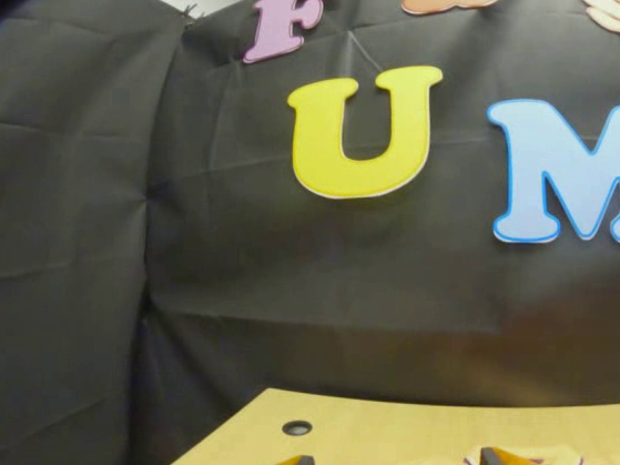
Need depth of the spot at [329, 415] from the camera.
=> 55.7 cm
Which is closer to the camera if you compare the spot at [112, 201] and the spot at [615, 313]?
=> The spot at [615, 313]
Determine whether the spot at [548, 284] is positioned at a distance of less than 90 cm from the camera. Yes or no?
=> Yes
